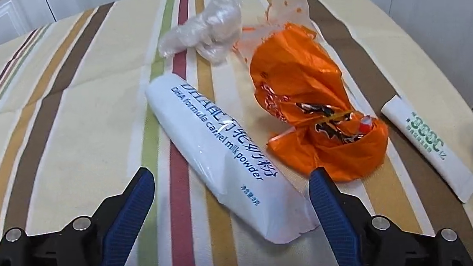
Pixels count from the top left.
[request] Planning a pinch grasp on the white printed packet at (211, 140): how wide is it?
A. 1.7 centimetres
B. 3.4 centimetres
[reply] B. 3.4 centimetres
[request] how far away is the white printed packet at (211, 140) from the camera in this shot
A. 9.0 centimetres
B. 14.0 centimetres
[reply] B. 14.0 centimetres
